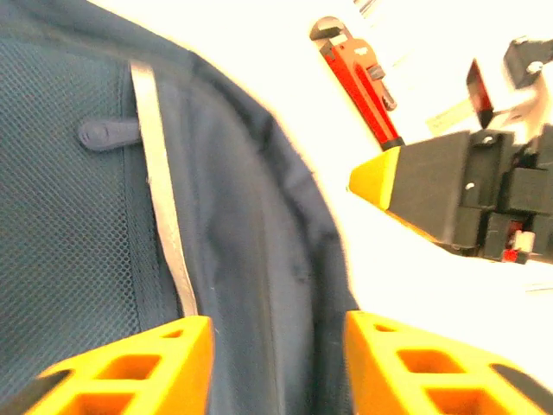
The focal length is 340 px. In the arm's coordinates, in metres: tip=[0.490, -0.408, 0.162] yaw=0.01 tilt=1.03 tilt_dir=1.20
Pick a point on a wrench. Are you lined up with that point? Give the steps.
Wrench: pixel (359, 82)
Where the gripper would land if lowered straight down: (152, 350)
Gap right in the image ≈ 0.179 m
Gap up in the image ≈ 0.289 m
Image right, in the arm's axes = (cos(yaw), sin(yaw)) = (cos(0.01), sin(0.01)) = (1.000, 0.010)
Image up, in the arm's axes = (-sin(yaw), cos(yaw)) = (-0.010, 1.000)
Move = gap right * image right + gap up * image up = 0.179 * (1.000, 0.010) + 0.289 * (-0.010, 1.000) = (0.176, 0.291) m
Target = tip + move = (0.490, -0.408) + (0.176, 0.291) = (0.666, -0.117) m
Distance to move = sqrt(0.176^2 + 0.291^2) = 0.340 m
Lined up (within 0.02 m)? 0.340 >= 0.02, so no
